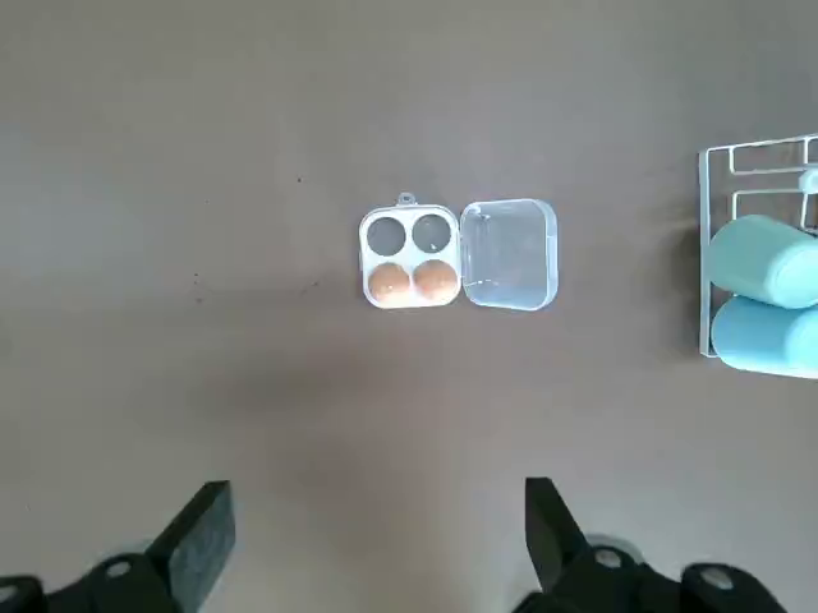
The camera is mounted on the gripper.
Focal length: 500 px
Is the breadth of the brown egg at x=436, y=277 smaller than 4 inches? (Y/N)
Answer: Y
Need depth of the brown egg at x=436, y=277 from the camera. Tell me briefly.
Answer: The brown egg at x=436, y=277 sits 19.7 inches from the camera.
I'd like the distance from the camera to the lid at x=509, y=267. Use a full sentence.
Answer: The distance from the camera to the lid at x=509, y=267 comes out to 19.6 inches.
